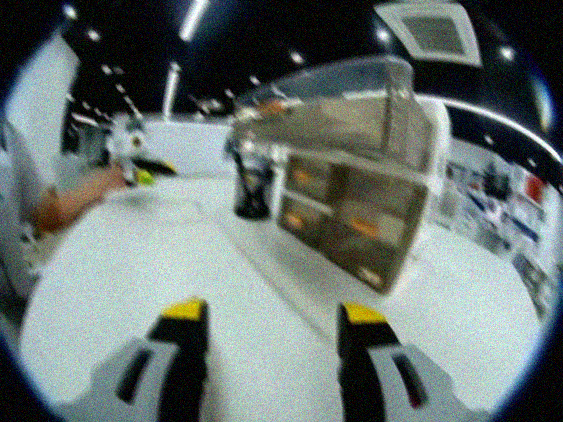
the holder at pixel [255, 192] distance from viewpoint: 14.7 in.
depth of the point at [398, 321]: 5.7 in.
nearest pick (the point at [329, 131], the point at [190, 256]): The point at [329, 131].
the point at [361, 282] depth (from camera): 8.0 in.
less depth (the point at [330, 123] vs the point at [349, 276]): The point at [330, 123].
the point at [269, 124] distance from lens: 6.1 in.
